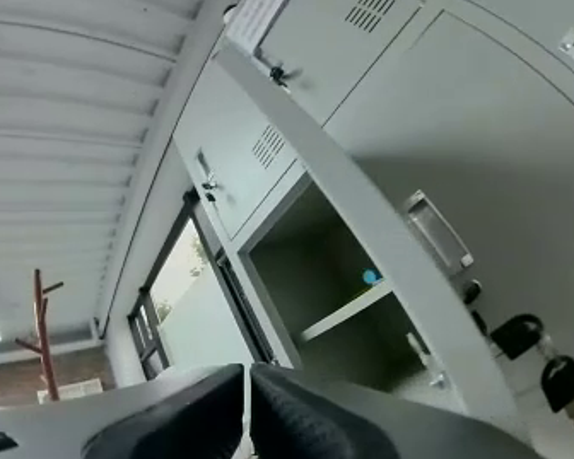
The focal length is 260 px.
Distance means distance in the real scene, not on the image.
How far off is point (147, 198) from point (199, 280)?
82.2 centimetres

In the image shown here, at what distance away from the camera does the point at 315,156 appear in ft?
0.45

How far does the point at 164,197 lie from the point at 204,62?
110.8 centimetres

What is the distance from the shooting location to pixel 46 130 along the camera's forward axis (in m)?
1.21

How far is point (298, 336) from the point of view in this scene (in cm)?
49.4

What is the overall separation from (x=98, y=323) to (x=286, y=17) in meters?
4.70

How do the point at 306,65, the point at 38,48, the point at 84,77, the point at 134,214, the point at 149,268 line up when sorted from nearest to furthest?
the point at 306,65 < the point at 38,48 < the point at 84,77 < the point at 134,214 < the point at 149,268

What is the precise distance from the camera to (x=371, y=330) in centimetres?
72.9

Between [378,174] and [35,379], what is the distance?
4.99 metres

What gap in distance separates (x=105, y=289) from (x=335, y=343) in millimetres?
3447

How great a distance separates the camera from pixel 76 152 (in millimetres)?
1464

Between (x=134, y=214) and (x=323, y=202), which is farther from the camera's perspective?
(x=134, y=214)

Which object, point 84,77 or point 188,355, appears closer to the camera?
point 84,77

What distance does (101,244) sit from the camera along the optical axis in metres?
2.31

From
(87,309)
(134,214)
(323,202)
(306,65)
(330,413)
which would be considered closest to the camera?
(330,413)

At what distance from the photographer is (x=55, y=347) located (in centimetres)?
280.1

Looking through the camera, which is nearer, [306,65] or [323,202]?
[306,65]

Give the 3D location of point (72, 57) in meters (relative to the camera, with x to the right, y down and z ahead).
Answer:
(-1.174, -1.014, 1.009)

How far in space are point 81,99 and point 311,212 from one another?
5.518 feet

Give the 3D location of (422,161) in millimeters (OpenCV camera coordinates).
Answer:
(169, -84, 304)

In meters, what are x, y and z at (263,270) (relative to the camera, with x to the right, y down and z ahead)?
(-0.050, 0.090, 0.559)

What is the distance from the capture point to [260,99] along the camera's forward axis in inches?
6.36

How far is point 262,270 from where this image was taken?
55.6cm
